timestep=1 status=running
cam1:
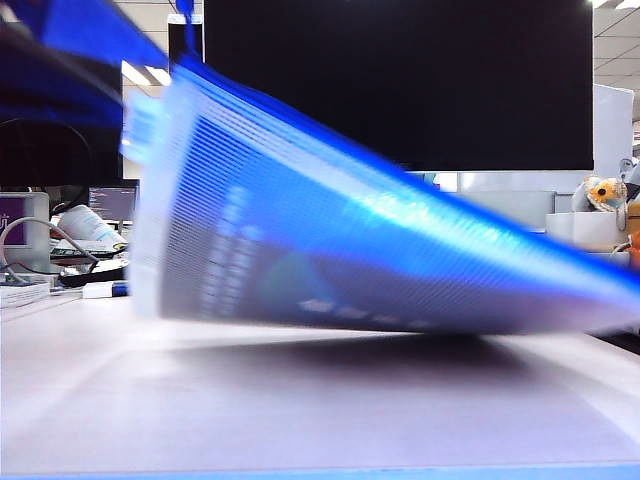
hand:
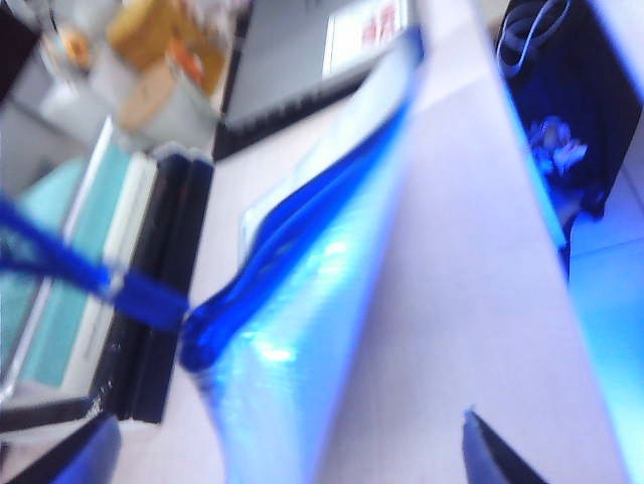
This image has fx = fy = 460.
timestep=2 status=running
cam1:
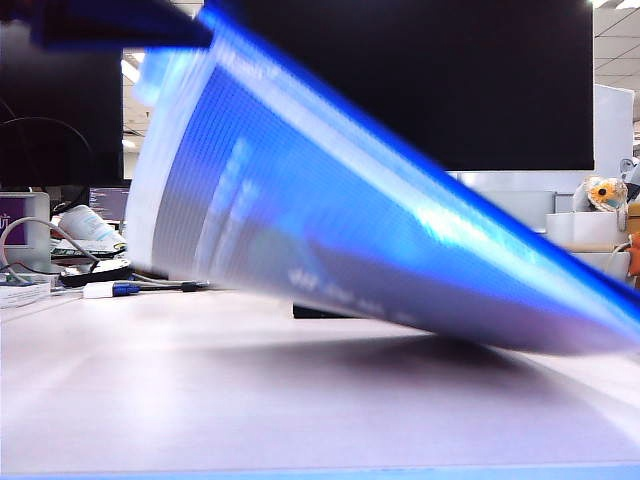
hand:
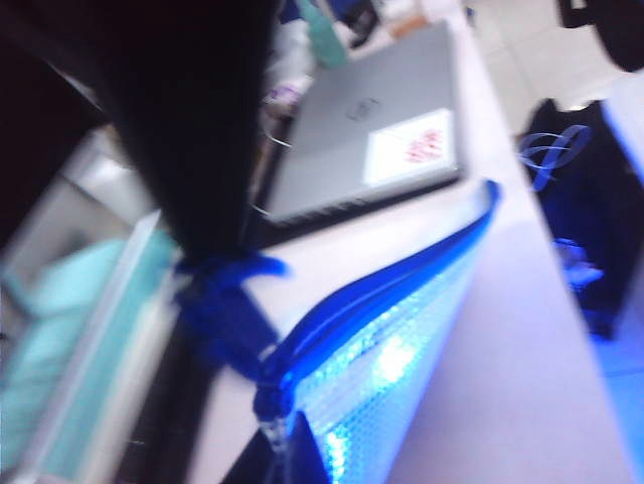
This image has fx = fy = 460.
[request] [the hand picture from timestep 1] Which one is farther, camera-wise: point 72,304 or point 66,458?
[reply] point 72,304
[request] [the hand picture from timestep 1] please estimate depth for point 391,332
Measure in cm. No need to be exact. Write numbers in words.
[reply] thirty centimetres
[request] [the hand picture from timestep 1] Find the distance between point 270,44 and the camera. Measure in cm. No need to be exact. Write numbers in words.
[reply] fifty-five centimetres
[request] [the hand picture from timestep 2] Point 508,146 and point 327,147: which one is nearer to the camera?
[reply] point 508,146
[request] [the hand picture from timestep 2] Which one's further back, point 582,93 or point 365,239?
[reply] point 582,93
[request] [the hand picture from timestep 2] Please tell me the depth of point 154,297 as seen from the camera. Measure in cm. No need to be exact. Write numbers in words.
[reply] forty-six centimetres
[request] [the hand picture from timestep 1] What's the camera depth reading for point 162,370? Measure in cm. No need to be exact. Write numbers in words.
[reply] thirty-nine centimetres
